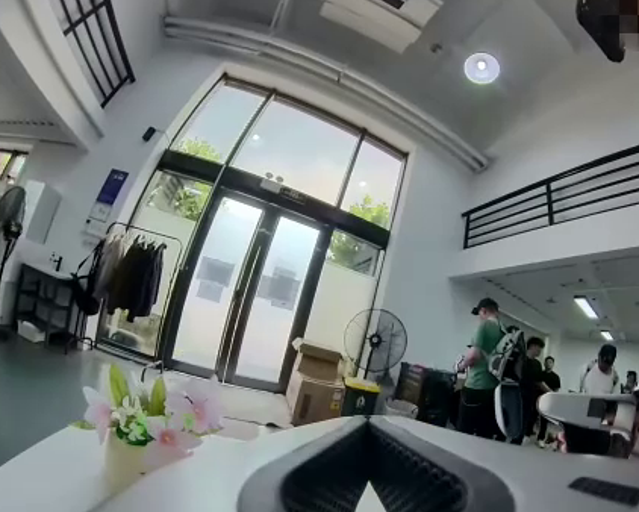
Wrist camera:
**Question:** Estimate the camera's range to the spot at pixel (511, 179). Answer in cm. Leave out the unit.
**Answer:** 300.6

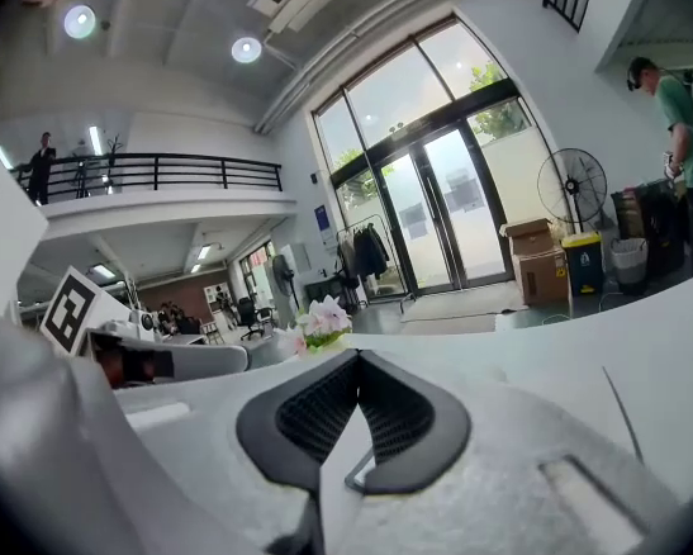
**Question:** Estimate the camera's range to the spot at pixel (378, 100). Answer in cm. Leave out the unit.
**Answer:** 253.4

